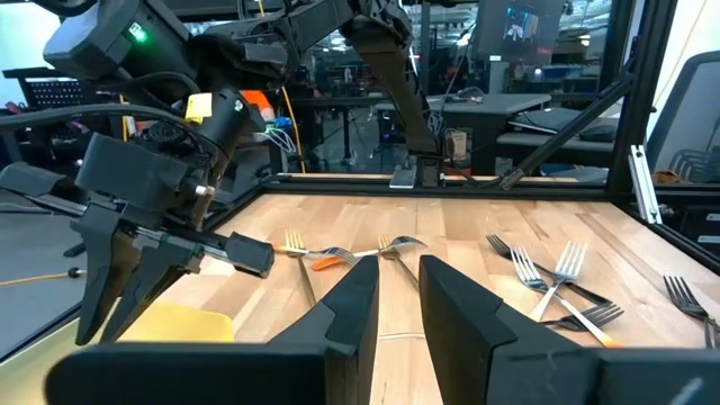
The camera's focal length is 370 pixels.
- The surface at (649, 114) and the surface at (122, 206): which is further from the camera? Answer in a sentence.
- Between the surface at (649, 114) and the surface at (122, 206), the object deeper in the scene is the surface at (649, 114).
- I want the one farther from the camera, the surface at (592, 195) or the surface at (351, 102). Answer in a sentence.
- Comparing the surface at (351, 102) and the surface at (592, 195), the more distant object is the surface at (351, 102).
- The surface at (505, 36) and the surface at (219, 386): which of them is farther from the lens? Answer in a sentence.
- Of the two, the surface at (505, 36) and the surface at (219, 386), the farther is the surface at (505, 36).
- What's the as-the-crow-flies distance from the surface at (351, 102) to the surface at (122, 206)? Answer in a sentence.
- The surface at (351, 102) and the surface at (122, 206) sit about 317.6 cm from each other.
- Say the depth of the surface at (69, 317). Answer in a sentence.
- The z-distance from the camera to the surface at (69, 317) is 37.0 cm.
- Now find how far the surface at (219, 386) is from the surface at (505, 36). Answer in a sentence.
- The segment joining the surface at (505, 36) and the surface at (219, 386) has a length of 117.8 cm.
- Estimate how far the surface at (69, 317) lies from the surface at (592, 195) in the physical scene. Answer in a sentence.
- The distance of the surface at (592, 195) from the surface at (69, 317) is about 83.5 cm.
